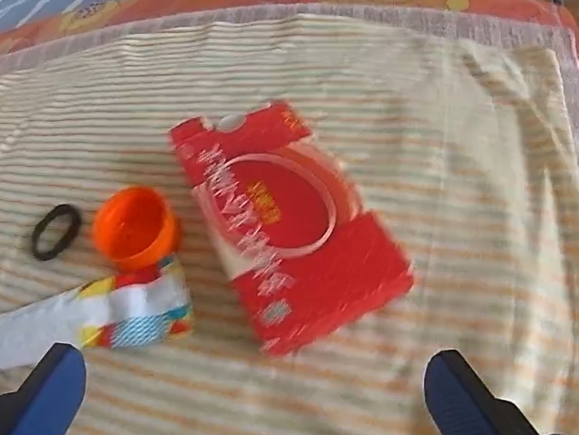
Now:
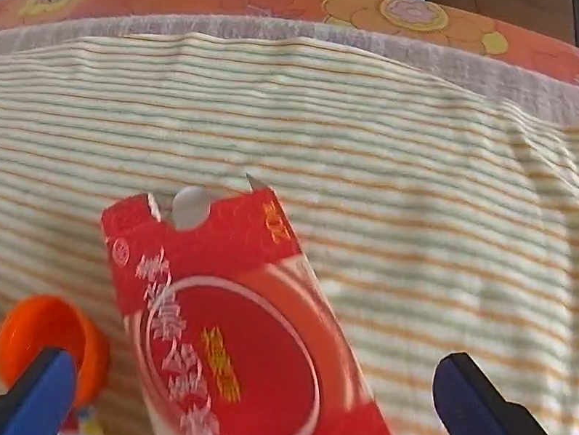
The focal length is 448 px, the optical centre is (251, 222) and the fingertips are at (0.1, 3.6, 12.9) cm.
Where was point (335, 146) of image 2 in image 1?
[331, 80]
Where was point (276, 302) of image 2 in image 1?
[299, 161]
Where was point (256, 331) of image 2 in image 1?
[287, 180]
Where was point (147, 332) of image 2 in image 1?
[210, 193]
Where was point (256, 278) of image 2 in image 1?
[283, 151]
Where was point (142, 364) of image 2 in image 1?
[208, 214]
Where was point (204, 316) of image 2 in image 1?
[250, 177]
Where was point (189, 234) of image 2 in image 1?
[233, 133]
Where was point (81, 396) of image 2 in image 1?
[162, 253]
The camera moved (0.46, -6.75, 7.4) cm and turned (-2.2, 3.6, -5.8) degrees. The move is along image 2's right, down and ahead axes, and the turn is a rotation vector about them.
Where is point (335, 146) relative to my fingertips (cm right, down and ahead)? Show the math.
In image 1: (331, 80)
Lens distortion: too large to triangulate
Depth ≈ 23.1 cm
Right of the camera = (x - centre x) · depth / focal length = (335 - 251) · 23.1 / 448 = 4.3 cm
Down from the camera = (y - centre y) · depth / focal length = (146 - 222) · 23.1 / 448 = -3.9 cm
Offset = (right, down, depth) - fingertips = (4.3, -3.9, 23.1) - (0.1, 3.6, 12.9) = (4.2, -7.5, 10.2) cm
Would the fingertips close on that exact spot? no
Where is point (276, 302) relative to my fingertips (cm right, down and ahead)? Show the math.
In image 1: (299, 161)
Lens distortion: small
Corrected for the turn = (299, 161) rotated by (2.2, -3.6, 5.8) degrees = (278, 148)
Disparity in y = 148 - 302 = -154 px
Pixels from centre = 148 - 222 = -74 px
Depth = (focal length · move down - pixels from centre · move ahead) / disparity = (448 · (-6.75) - (-74) · 7.4) / (-154) = (-3024 - (-547.6)) / (-154) = -2476.4 / (-154) = 16.1 cm
Right of the camera = (x - centre x) · depth / focal length = (276 - 251) · 16.1 / 448 = 0.9 cm
Down from the camera = (y - centre y) · depth / focal length = (302 - 222) · 16.1 / 448 = 2.9 cm
Offset = (right, down, depth) - fingertips = (0.9, 2.9, 16.1) - (0.1, 3.6, 12.9) = (0.8, -0.7, 3.2) cm
Would the fingertips close on that exact spot? no
